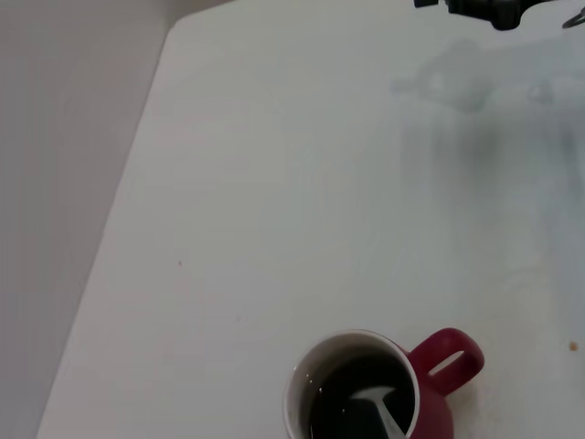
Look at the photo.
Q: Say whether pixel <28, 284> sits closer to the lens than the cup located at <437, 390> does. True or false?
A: False
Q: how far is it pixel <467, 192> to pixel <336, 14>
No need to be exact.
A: About 301 mm apart.
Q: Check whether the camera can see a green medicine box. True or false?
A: False
